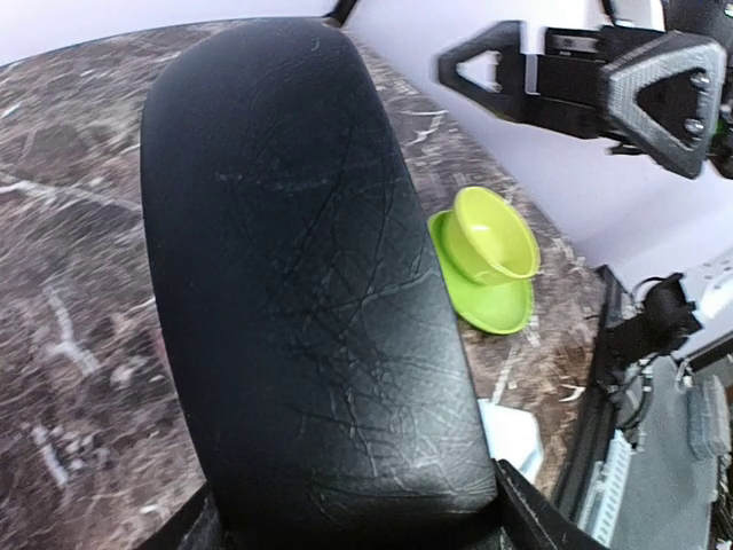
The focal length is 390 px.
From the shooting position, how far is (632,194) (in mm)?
560

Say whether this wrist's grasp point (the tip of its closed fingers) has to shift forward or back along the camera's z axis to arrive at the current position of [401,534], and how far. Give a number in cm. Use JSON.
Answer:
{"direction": "back", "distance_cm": 2.4}

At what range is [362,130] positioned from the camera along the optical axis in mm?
79

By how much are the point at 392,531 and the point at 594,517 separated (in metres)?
0.408

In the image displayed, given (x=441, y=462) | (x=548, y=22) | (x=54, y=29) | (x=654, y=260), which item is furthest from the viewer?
(x=654, y=260)

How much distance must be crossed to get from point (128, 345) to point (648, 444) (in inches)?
25.23

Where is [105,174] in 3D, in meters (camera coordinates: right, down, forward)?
(-0.206, -0.083, 0.271)

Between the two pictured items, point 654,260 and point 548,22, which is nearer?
point 548,22

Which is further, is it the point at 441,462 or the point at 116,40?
the point at 116,40

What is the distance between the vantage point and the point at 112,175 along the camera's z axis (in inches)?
10.74

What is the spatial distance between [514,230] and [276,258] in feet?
1.302

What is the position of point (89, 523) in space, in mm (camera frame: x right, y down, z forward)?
(-149, 138, 154)

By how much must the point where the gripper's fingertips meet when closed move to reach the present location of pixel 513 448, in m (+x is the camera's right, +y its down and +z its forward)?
(0.141, 0.103, 0.224)

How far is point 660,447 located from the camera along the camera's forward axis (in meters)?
0.440

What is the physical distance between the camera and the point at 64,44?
12.97 inches

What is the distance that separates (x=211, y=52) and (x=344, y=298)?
0.069 m

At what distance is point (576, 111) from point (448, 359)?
194mm

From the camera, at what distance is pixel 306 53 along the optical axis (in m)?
0.082

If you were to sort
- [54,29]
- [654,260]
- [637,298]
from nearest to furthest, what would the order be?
[54,29]
[654,260]
[637,298]

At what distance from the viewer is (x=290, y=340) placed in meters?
0.072

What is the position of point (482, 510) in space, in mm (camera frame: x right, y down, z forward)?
(27, 50, 71)

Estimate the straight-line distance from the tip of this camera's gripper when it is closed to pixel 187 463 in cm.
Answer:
16.2

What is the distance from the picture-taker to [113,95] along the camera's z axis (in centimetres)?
31.4

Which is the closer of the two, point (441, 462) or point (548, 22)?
point (441, 462)

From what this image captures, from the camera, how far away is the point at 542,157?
62.8 centimetres

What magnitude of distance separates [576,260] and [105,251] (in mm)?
636

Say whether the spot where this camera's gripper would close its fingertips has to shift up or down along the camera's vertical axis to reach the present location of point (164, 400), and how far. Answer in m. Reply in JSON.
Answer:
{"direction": "down", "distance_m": 0.023}
